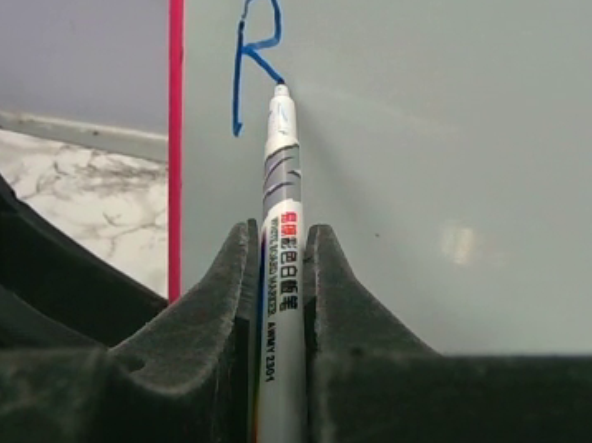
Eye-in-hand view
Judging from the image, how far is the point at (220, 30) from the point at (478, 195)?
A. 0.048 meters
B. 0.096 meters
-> B. 0.096 meters
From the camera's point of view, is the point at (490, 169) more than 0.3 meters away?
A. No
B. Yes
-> A. No
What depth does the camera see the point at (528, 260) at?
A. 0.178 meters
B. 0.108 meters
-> A. 0.178 meters
